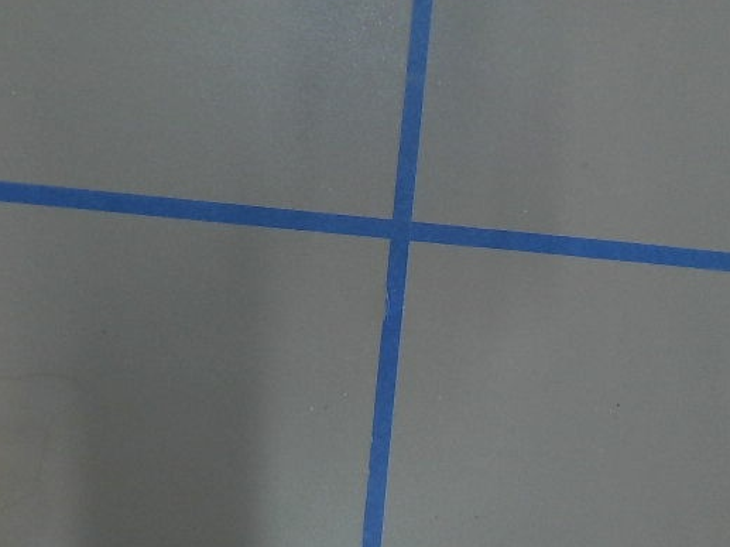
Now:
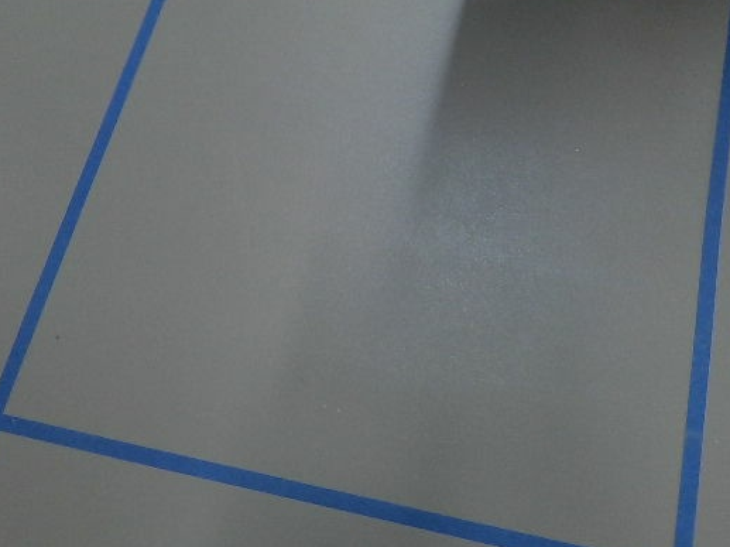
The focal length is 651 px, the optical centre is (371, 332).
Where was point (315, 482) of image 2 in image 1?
[0, 177]
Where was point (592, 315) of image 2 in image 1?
out of view
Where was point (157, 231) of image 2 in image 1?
out of view
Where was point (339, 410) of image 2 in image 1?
[15, 93]
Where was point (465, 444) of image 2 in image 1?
[165, 116]
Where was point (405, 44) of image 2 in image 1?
out of view
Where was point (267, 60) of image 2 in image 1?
out of view
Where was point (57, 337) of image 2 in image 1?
out of view
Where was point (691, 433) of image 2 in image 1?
[412, 77]
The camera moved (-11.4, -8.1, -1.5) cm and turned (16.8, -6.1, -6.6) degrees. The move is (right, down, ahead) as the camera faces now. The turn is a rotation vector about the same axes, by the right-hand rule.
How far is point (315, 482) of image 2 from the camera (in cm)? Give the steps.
Match in image 1: (0, 177)
Lens distortion: small
With the camera's turn undone = (0, 177) rotated by (-16.8, 6.1, 6.6) degrees = (105, 339)
Disparity in x = 105 - 315 = -210 px
Pixels from centre = 105 - 371 = -266 px
Depth = (focal length · move right - pixels from centre · move ahead) / disparity = (651 · (-11.4) - (-266) · (-1.5)) / (-210) = (-7421.4 - 399) / (-210) = -7820.4 / (-210) = 37.2 cm
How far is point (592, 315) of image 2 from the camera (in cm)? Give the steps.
Match in image 1: out of view, so can't triangulate
Depth ≈ 39.0 cm
